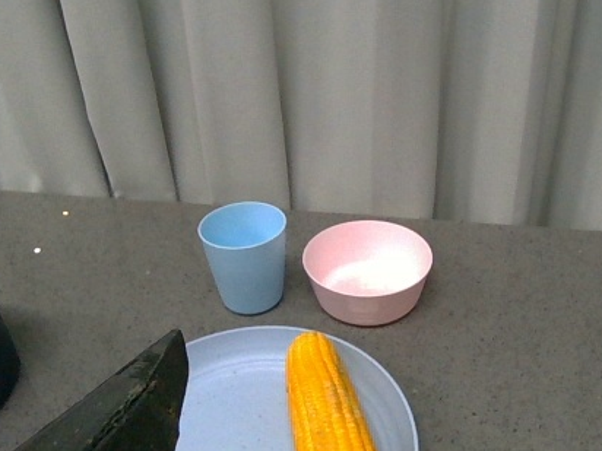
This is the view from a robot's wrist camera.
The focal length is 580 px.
1. Find the depth of the spot at pixel <180, 22>. No need to be exact.
626 millimeters
2. how far away is the spot at pixel <560, 273> from the camera in this shot
No need to be exact.
568 millimeters
3. Range to the spot at pixel <390, 12>? No need to be exact.
552 millimeters
4. How far away does the spot at pixel <244, 305> sit from the point where this was shot? No need to be exact.
544 millimeters
